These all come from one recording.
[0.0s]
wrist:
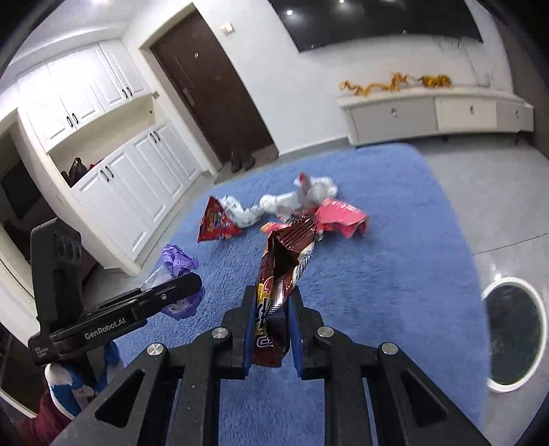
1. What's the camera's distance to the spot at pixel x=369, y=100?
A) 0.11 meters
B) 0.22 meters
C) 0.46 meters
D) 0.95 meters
D)
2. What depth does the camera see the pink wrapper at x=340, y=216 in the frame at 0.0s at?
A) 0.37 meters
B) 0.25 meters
B)
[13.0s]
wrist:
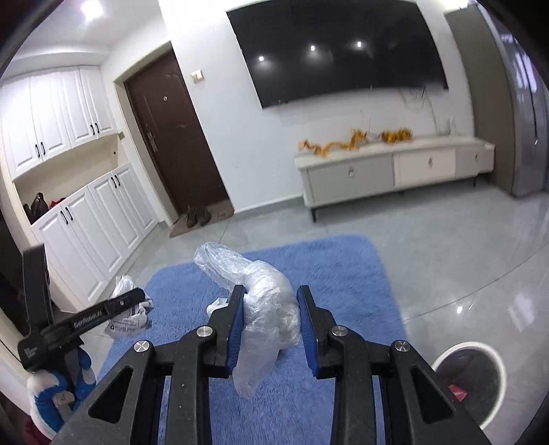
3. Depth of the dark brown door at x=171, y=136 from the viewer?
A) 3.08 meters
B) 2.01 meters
B)
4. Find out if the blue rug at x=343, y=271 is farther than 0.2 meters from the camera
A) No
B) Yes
B)
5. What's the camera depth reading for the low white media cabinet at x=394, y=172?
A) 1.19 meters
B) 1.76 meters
A)
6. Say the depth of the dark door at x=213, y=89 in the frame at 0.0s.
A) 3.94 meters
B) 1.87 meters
B)
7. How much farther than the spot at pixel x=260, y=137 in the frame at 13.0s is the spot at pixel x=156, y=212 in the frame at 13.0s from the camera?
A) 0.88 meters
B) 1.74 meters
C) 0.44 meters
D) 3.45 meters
A)
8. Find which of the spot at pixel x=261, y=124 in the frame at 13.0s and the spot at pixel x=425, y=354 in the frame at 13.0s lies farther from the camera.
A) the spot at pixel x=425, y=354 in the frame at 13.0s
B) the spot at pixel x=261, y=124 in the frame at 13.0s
B)
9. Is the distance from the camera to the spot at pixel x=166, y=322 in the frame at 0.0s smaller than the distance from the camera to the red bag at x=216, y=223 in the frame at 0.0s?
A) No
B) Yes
B)
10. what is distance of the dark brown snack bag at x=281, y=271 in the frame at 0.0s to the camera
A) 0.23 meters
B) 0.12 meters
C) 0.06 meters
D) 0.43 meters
B)
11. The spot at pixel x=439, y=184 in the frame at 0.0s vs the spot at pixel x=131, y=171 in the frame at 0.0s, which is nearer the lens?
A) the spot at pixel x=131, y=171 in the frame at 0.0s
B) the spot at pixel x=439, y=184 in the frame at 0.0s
B)
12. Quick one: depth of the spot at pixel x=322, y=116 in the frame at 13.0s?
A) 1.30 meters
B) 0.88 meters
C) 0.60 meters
A)
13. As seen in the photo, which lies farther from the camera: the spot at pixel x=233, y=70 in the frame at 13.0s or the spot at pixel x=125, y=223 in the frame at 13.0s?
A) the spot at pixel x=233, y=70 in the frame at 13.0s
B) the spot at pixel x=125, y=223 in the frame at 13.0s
B)
